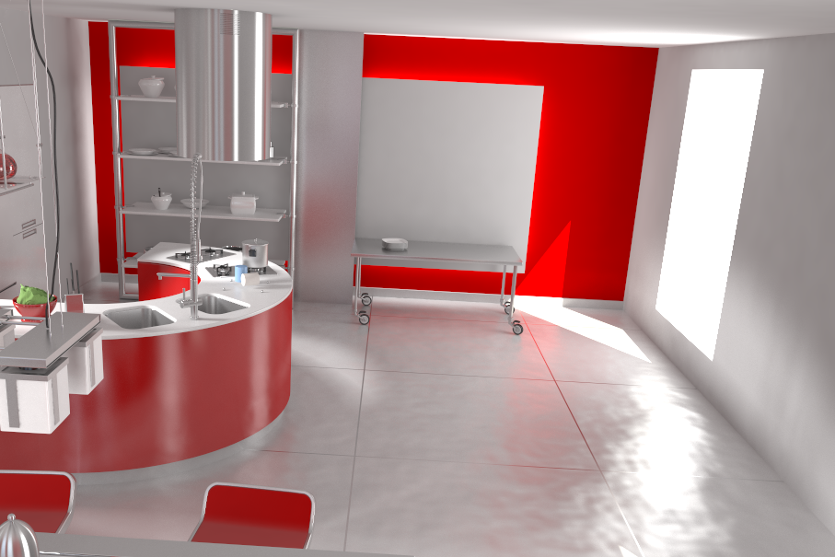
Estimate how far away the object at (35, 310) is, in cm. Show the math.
Edges: (13, 304), (57, 302)
Physical span ≈ 24.2 cm
Span in pixels = sqrt((57 - 13)^2 + (304 - 302)^2) = 44 px
Focal length ≈ 820 px
Distance = focal length * physical span / span in pixels = 820 * 24.2 / 44 = 451.0 cm
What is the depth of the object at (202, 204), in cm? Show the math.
Edges: (181, 203), (209, 202)
Physical span ≈ 26.6 cm
Span in pixels = sqrt((209 - 181)^2 + (203 - 202)^2) = 28 px
Distance = focal length * physical span / span in pixels = 820 * 26.6 / 28 = 779.0 cm
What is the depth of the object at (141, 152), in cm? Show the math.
Edges: (128, 151), (157, 152)
Physical span ≈ 26.1 cm
Span in pixels = sqrt((157 - 128)^2 + (152 - 151)^2) = 29 px
Distance = focal length * physical span / span in pixels = 820 * 26.1 / 29 = 738.0 cm
